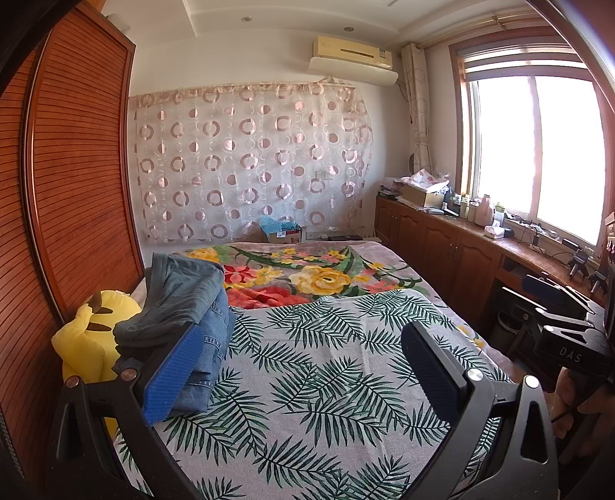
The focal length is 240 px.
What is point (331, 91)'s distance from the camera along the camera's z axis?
5.886 feet

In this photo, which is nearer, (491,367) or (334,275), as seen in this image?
(491,367)

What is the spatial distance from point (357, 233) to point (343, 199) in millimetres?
385

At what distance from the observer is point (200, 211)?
6.492 ft

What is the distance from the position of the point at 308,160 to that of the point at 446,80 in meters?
1.599

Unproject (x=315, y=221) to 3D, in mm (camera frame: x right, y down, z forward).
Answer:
(136, -354, 2231)

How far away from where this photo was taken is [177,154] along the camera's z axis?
172.7 cm

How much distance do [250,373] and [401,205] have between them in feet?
6.399

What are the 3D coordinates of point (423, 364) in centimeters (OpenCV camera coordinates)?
(5.2, 4.5, 8.4)

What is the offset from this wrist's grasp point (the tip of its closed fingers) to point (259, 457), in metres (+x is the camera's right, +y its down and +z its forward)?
(-0.051, 0.211, 0.083)

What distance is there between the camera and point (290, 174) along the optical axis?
2.045m

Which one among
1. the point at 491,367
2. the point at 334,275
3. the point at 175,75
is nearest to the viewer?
the point at 491,367

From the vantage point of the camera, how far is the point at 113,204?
2.829ft

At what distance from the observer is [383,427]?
0.250 metres

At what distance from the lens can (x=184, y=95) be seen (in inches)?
60.29

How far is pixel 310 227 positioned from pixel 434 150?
144.4 cm

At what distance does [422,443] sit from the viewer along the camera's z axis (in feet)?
0.699

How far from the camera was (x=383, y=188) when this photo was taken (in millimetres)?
2232

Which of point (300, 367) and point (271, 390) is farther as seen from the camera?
point (300, 367)

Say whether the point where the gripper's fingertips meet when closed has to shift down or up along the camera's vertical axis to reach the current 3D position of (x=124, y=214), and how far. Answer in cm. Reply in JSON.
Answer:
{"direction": "up", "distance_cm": 26.6}

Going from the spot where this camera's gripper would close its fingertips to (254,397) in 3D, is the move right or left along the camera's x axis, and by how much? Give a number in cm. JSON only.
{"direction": "left", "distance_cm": 6.9}

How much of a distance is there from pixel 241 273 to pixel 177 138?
1458mm

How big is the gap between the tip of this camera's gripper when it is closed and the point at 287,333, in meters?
0.335

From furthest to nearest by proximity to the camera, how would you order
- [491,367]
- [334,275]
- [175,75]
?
1. [175,75]
2. [334,275]
3. [491,367]

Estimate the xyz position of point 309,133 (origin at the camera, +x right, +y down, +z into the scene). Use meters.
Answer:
(0.071, -1.123, 1.924)

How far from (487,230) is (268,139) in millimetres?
1845
